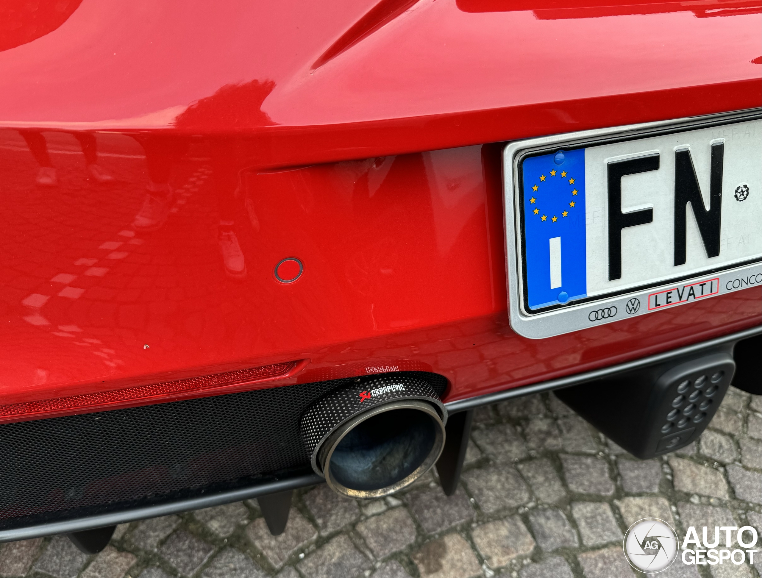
need width of the sooty exhaust outlet
1: 5 centimetres
2: 12 centimetres
3: 7 centimetres
2
Kindly provide the distance between the black plastic diffuser element at pixel (654, 403) and the sooty exhaust outlet at pixel (376, 434).
1: 13 centimetres
2: 45 centimetres
3: 25 centimetres
3
Estimate the camera's range to the stone paving block at pixel (497, 487).
1: 98 centimetres
2: 23 centimetres
3: 47 centimetres
4: 203 centimetres
1
Estimate the distance from the camera to the black plastic diffuser element at pixel (654, 403).
1: 145 centimetres
2: 81 centimetres
2
